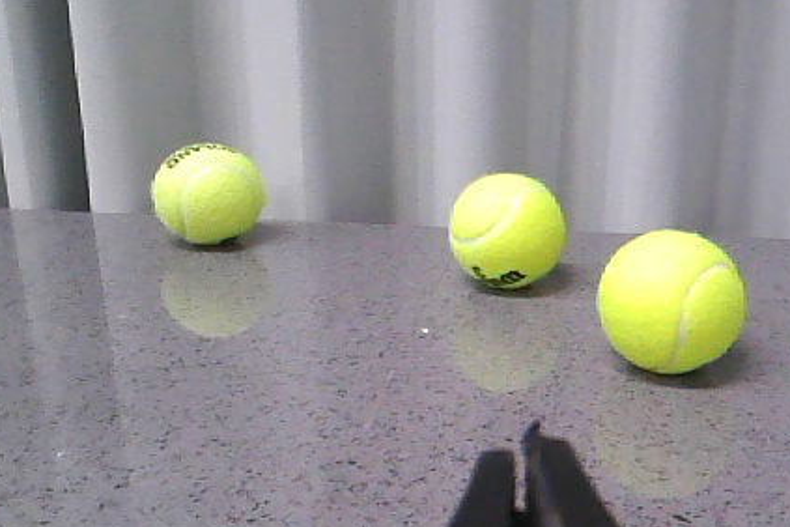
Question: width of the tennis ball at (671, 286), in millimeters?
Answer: Roughly 65 mm

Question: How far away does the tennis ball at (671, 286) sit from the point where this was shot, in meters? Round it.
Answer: Roughly 0.40 m

